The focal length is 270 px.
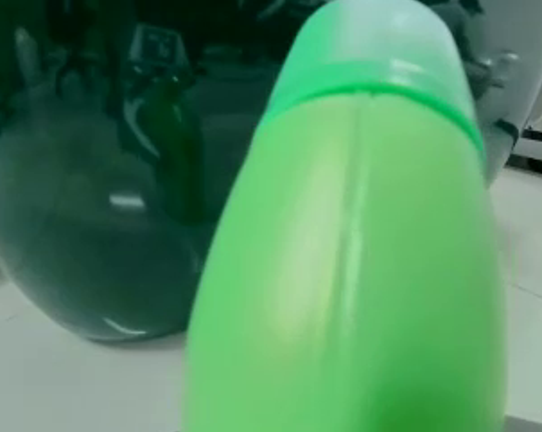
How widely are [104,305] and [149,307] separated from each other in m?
0.045

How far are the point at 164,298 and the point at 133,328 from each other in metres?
0.054

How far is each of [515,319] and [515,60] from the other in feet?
1.229

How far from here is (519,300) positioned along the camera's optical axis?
0.828 ft

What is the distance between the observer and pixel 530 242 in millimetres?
420

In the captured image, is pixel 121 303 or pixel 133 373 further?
pixel 121 303

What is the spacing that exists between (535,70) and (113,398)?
71.4 centimetres

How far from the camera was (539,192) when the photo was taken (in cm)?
92.7

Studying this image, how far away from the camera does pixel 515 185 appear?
1048 mm

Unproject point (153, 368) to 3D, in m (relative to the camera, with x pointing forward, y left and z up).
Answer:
(0.230, 0.117, -0.136)

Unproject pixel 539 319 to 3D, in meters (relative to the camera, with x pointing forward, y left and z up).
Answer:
(0.210, -0.321, -0.113)

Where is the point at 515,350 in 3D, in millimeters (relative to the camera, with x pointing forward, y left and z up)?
(178, -243, -128)

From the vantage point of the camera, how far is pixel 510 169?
1695 mm

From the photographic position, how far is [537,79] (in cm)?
32.6

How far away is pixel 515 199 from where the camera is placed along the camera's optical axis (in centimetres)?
76.7

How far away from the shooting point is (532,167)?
173.5cm

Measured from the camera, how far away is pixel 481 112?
0.994ft

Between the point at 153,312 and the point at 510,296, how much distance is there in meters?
0.440

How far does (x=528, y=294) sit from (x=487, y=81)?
30.6cm
